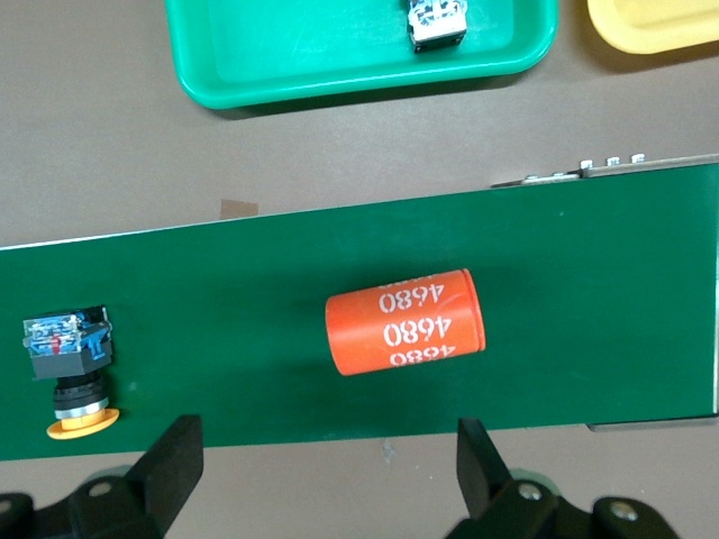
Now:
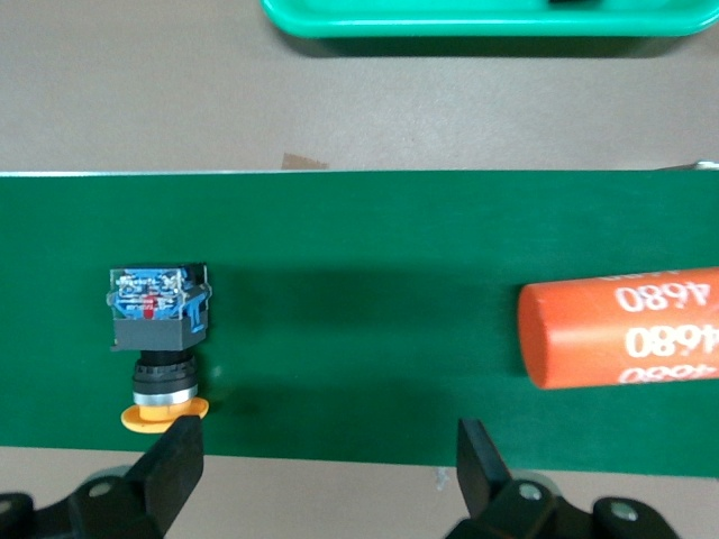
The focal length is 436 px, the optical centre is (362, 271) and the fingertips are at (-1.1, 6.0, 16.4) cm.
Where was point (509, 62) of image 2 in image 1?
[392, 104]
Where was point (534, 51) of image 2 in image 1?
[410, 93]
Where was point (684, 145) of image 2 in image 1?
[544, 155]
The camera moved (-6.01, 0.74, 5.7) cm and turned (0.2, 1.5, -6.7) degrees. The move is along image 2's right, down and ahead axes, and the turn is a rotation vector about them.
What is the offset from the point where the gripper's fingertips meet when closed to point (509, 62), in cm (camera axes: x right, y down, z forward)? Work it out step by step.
Match in image 1: (392, 104)
Lens distortion: small
Without the rotation = (392, 104) rotated by (-0.2, -1.5, 6.7) degrees = (400, 110)
Shift in x = 400 - 509 = -109 px
Pixels from centre = 400 - 362 = 38 px
Depth = (focal length * move right - pixels from centre * move ahead) / shift = (436 * (-6.01) - 38 * 5.7) / (-109) = (-2620.36 - 216.6) / (-109) = -2836.96 / (-109) = 26.0 cm
Right of the camera ~ 8.9 cm
Down from the camera ~ -12.7 cm
From the fingertips = (right, down, depth) - fingertips = (8.9, -12.7, 26.0) - (-1.1, 6.0, 16.4) = (10.0, -18.7, 9.6) cm
Between the fingers? no
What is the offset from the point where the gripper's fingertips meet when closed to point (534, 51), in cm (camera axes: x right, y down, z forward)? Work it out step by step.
Match in image 1: (410, 93)
Lens distortion: small
Without the rotation = (410, 93) rotated by (-0.2, -1.5, 6.7) degrees = (419, 101)
Shift in x = 419 - 534 = -115 px
Pixels from centre = 419 - 362 = 57 px
Depth = (focal length * move right - pixels from centre * move ahead) / shift = (436 * (-6.01) - 57 * 5.7) / (-115) = (-2620.36 - 324.9) / (-115) = -2945.26 / (-115) = 25.6 cm
Right of the camera ~ 10.2 cm
Down from the camera ~ -13.1 cm
From the fingertips = (right, down, depth) - fingertips = (10.2, -13.1, 25.6) - (-1.1, 6.0, 16.4) = (11.3, -19.1, 9.2) cm
Between the fingers? no
